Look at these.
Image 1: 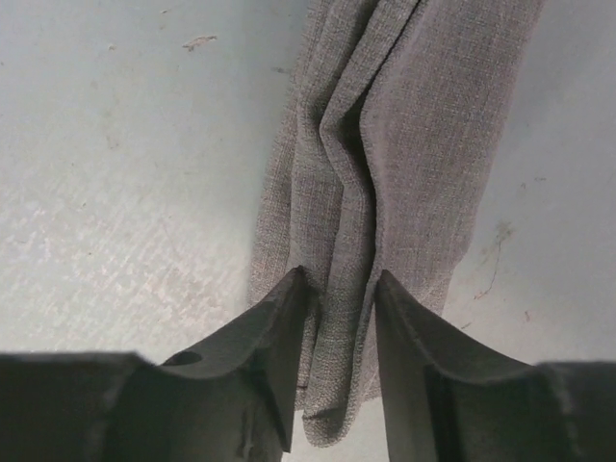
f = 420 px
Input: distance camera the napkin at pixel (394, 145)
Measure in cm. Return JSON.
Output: {"estimate_cm": 14.1}
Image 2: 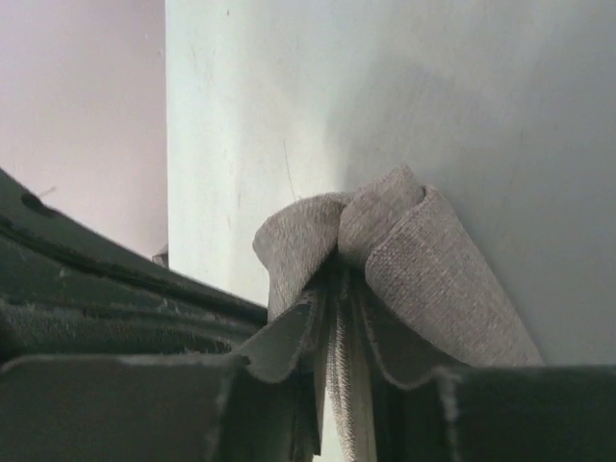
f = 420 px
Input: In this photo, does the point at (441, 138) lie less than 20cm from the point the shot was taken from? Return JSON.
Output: {"estimate": true}
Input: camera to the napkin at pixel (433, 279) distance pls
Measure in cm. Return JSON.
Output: {"estimate_cm": 10.3}
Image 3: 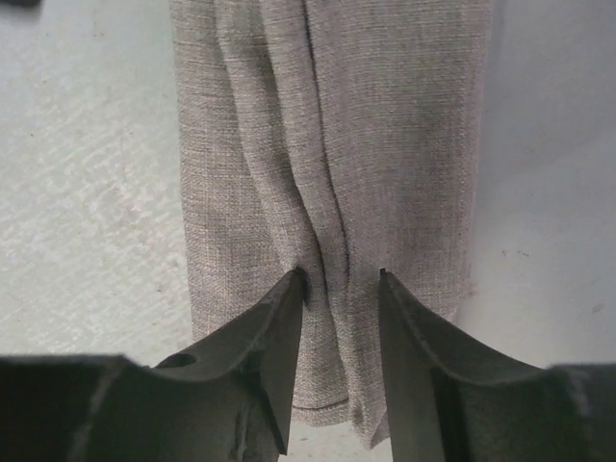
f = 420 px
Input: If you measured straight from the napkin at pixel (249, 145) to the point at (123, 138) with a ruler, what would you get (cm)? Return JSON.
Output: {"estimate_cm": 4.8}
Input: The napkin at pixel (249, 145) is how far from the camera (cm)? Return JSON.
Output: {"estimate_cm": 13.2}
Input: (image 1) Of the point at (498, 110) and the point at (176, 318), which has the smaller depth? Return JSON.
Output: {"estimate": "point at (498, 110)"}
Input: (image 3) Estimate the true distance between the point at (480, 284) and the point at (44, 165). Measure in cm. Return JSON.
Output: {"estimate_cm": 17.6}
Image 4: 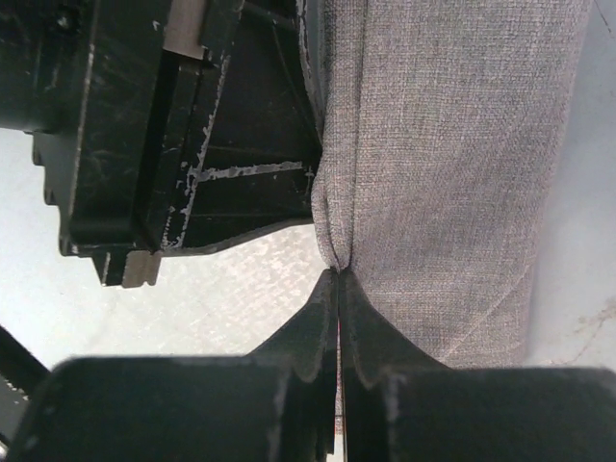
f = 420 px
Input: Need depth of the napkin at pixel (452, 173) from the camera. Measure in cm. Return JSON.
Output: {"estimate_cm": 13.6}
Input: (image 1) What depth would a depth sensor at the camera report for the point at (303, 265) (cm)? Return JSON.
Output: {"estimate_cm": 14.5}
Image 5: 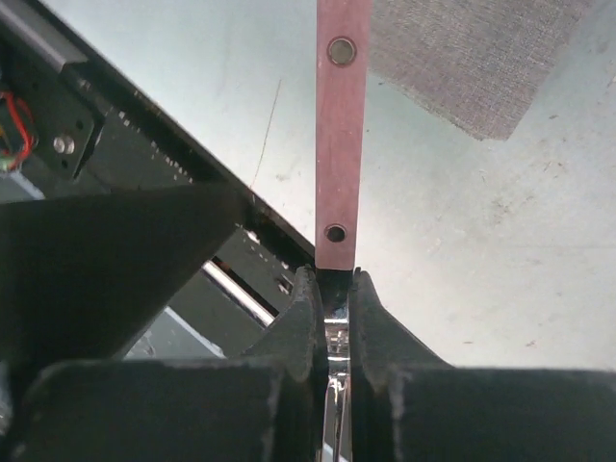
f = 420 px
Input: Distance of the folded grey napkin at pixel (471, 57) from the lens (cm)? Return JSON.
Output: {"estimate_cm": 18.4}
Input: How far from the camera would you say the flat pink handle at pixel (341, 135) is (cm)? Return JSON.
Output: {"estimate_cm": 9.9}
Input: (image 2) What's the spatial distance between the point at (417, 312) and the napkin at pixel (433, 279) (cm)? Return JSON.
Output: {"estimate_cm": 1.0}
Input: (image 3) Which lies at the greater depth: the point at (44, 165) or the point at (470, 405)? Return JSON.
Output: {"estimate": "point at (44, 165)"}
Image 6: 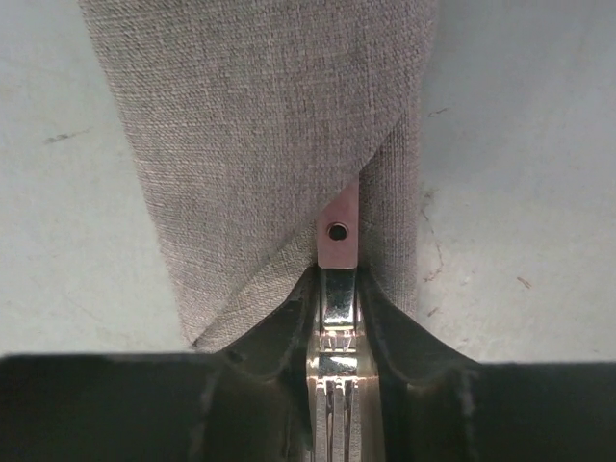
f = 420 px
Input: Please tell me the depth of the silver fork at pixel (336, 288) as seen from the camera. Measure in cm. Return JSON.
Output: {"estimate_cm": 13.2}
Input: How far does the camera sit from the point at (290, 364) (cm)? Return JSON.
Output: {"estimate_cm": 7.1}
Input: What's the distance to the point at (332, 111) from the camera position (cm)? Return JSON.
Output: {"estimate_cm": 11.2}
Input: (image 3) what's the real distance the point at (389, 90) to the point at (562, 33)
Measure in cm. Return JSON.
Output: {"estimate_cm": 6.8}
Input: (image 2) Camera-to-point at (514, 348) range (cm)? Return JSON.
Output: {"estimate_cm": 9.6}
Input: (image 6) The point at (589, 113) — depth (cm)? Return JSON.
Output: {"estimate_cm": 12.1}
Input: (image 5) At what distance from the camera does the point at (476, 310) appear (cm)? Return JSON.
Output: {"estimate_cm": 26.4}
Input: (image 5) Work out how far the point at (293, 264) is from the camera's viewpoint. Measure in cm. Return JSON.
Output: {"estimate_cm": 30.4}
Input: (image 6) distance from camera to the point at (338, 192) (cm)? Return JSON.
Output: {"estimate_cm": 12.1}
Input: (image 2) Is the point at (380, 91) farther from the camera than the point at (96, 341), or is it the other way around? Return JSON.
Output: {"estimate": "point at (380, 91)"}
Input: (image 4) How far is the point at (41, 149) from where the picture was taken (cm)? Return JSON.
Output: {"estimate_cm": 10.3}
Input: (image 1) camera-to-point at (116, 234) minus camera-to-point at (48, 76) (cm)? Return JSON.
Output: {"estimate_cm": 2.2}
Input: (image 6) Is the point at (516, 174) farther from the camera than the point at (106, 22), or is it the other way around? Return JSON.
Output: {"estimate": "point at (516, 174)"}
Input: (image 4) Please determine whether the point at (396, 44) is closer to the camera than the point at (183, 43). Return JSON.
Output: {"estimate": false}
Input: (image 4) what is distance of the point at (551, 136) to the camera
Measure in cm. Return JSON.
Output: {"estimate_cm": 13.0}
